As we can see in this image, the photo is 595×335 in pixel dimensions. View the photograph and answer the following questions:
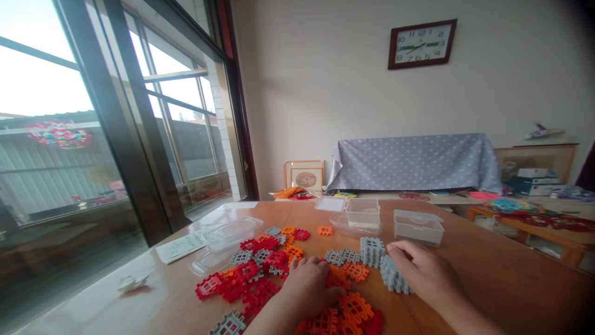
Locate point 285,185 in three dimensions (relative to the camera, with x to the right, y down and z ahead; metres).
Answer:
(-0.172, 0.228, 1.907)

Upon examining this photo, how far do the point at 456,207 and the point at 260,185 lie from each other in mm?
2334

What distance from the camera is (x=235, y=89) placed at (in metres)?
1.372

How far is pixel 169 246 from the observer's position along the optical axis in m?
0.531

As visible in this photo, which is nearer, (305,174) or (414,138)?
(414,138)

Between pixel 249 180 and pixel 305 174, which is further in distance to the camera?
pixel 305 174

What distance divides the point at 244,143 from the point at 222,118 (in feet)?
1.300

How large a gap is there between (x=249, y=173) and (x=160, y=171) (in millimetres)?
912

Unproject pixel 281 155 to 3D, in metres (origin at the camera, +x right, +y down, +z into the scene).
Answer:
(-0.227, -0.289, 1.916)

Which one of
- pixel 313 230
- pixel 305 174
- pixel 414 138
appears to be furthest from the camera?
pixel 305 174

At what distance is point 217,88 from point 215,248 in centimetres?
176.0

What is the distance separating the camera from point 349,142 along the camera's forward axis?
1.442 meters

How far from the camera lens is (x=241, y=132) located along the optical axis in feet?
4.961

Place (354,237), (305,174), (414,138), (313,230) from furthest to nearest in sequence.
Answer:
1. (305,174)
2. (414,138)
3. (313,230)
4. (354,237)

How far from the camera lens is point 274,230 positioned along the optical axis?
23.39 inches

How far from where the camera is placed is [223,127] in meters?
1.550

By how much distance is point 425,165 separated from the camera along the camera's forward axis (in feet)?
4.808

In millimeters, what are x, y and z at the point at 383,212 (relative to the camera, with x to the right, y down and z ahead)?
(395, 251, 694)

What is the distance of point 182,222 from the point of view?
877 mm

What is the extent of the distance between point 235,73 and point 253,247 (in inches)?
69.02

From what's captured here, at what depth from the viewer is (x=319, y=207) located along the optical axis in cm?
54.9

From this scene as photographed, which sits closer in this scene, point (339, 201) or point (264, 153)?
point (339, 201)

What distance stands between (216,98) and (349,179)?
5.595 ft
